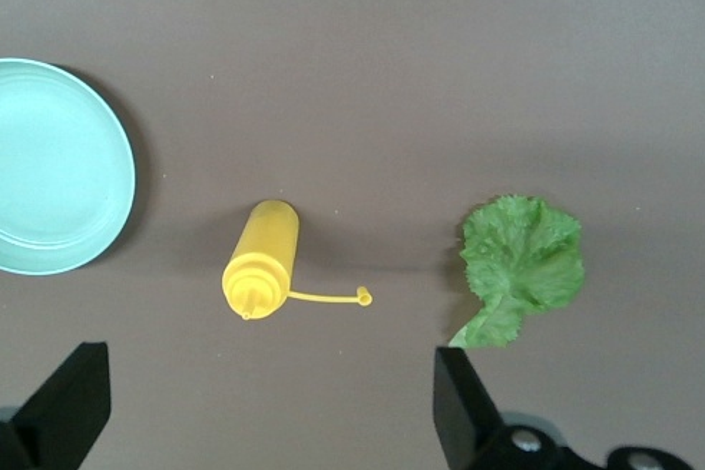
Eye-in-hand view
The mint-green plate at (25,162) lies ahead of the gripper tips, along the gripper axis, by 14 in.
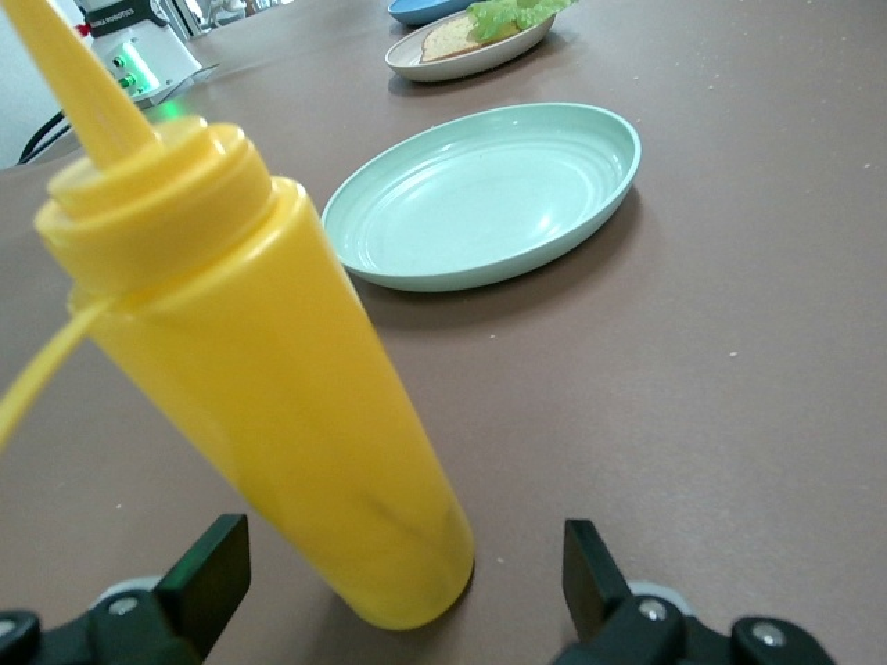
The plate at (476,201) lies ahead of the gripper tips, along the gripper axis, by 8 in.
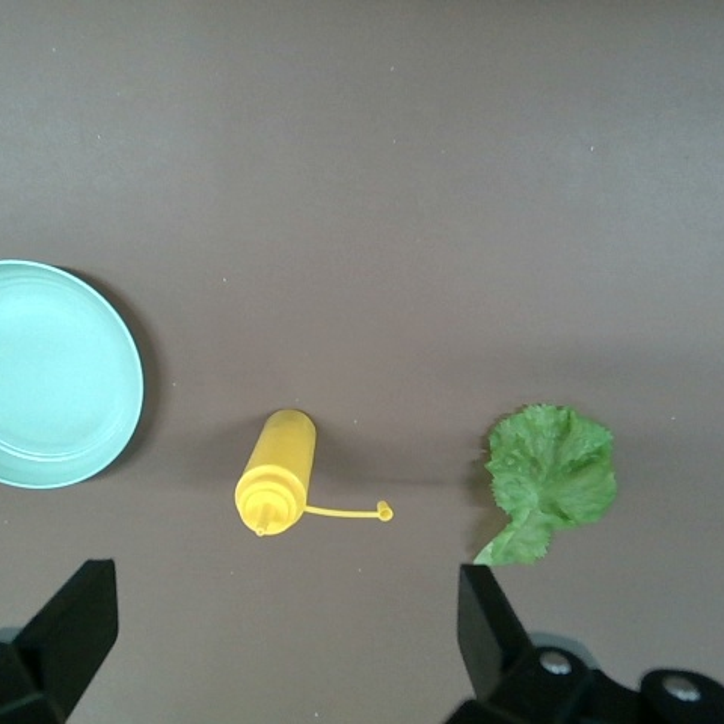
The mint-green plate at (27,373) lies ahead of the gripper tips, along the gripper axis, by 14 in.
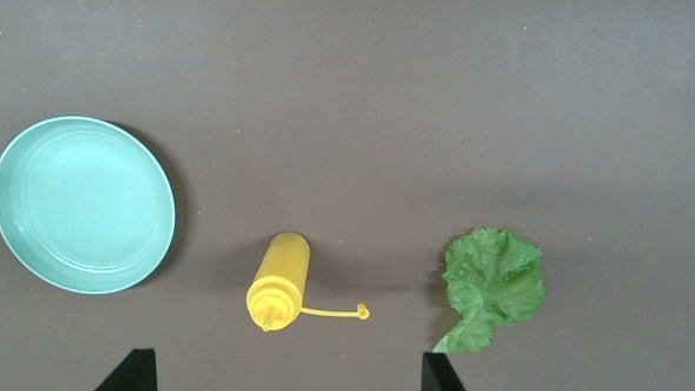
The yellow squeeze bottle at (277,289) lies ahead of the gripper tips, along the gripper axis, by 8 in.
